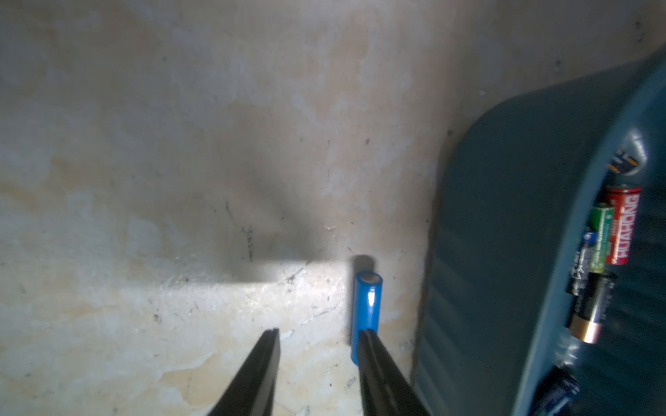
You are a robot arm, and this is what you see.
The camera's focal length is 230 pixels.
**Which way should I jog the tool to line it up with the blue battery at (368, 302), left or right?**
right

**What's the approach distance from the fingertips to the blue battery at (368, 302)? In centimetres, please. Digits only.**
2.2

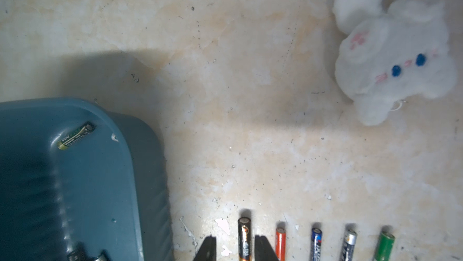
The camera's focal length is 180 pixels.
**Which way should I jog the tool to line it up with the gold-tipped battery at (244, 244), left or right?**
right

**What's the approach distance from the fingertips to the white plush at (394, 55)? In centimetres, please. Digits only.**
7.4

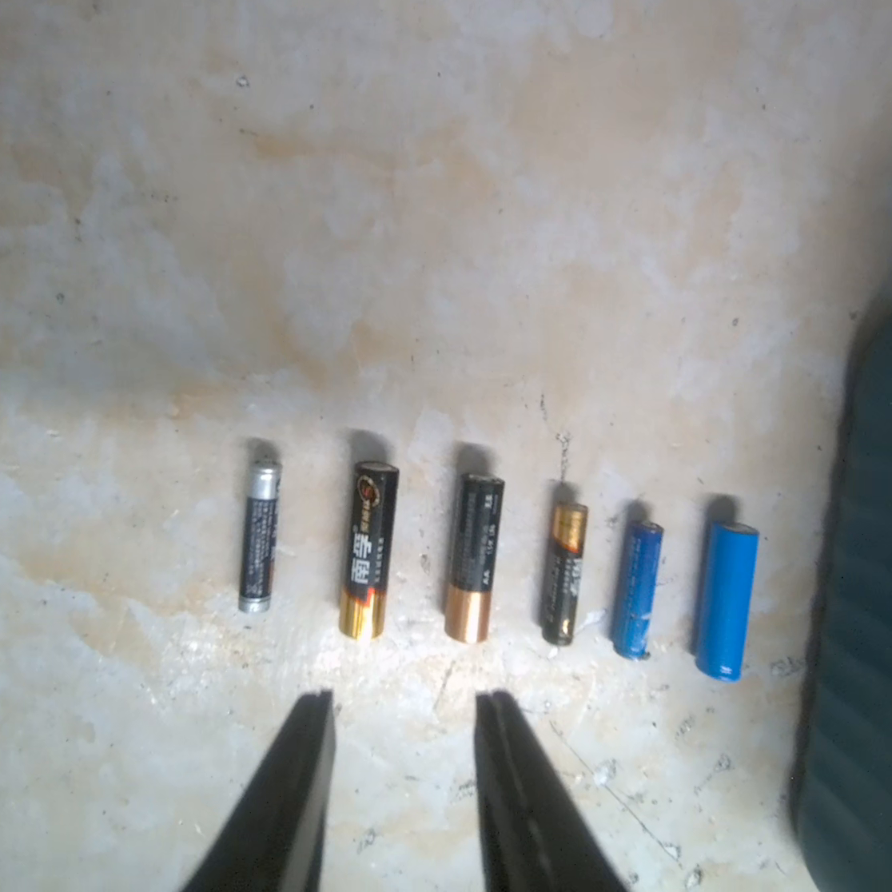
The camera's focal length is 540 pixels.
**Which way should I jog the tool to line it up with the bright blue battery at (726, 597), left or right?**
right

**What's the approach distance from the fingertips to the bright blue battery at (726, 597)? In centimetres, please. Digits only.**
6.9

